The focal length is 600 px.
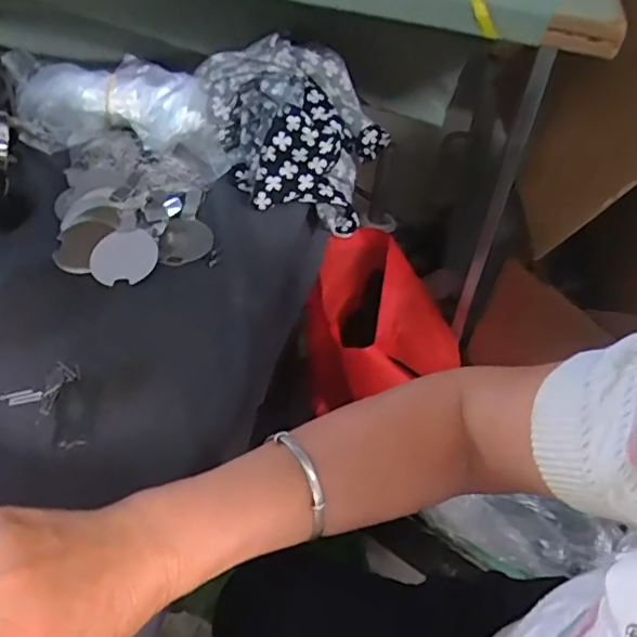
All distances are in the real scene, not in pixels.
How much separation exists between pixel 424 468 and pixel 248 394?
0.154 m

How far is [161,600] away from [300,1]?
19.25 inches

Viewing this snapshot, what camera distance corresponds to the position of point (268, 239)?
0.570 metres

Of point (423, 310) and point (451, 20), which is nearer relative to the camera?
point (451, 20)

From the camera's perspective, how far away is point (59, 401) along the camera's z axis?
1.314ft

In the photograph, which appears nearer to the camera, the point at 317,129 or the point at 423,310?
the point at 317,129

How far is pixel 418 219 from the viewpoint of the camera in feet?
3.591

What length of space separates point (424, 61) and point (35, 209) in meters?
0.459

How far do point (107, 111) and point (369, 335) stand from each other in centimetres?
44.4

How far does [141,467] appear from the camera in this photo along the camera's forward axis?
384mm

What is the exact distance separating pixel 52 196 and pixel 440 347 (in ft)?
1.782

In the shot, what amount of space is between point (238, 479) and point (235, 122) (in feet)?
1.377

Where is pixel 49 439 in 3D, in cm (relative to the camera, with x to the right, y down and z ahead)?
(-17.0, 7.6, 38.2)

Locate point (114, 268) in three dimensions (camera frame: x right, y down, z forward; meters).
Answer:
(-0.167, -0.041, 0.495)

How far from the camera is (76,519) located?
0.280 metres

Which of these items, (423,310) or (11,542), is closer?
(11,542)

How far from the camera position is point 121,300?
47.7cm

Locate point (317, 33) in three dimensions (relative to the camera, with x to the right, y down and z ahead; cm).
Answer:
(-0.1, -28.6, 60.5)

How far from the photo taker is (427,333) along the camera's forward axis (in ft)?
2.846

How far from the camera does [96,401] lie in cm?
40.4

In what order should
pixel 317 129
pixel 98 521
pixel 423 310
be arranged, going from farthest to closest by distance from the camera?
pixel 423 310, pixel 317 129, pixel 98 521

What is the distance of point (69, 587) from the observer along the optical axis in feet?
0.812

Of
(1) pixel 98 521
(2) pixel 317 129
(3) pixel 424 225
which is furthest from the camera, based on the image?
(3) pixel 424 225
